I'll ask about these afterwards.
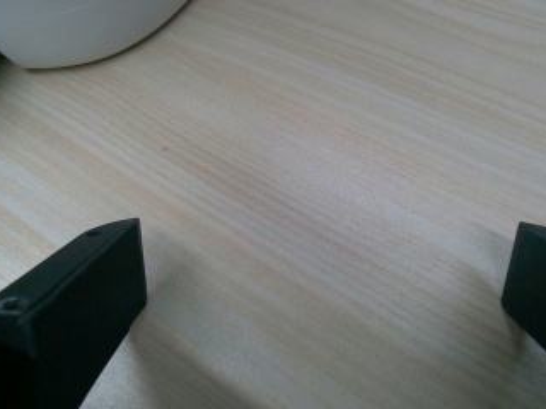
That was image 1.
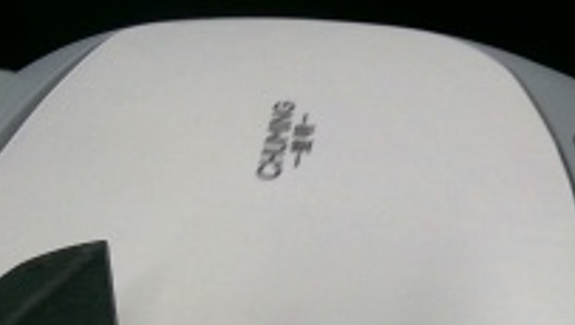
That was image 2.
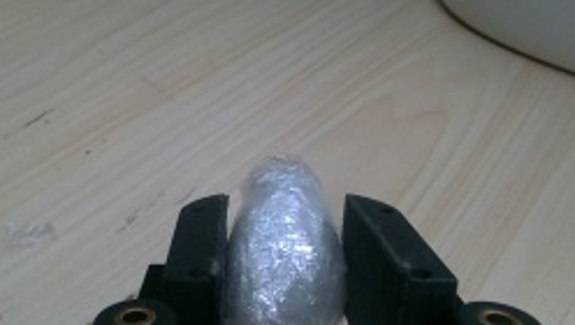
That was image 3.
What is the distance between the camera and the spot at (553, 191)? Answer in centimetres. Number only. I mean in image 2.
15.5
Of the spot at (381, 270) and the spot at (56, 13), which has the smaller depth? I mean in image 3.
spot at (381, 270)
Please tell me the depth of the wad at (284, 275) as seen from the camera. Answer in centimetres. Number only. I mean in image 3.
8.0
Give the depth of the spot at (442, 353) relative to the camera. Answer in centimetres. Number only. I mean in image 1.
9.4
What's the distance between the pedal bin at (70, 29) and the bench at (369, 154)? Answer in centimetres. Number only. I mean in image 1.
10.6
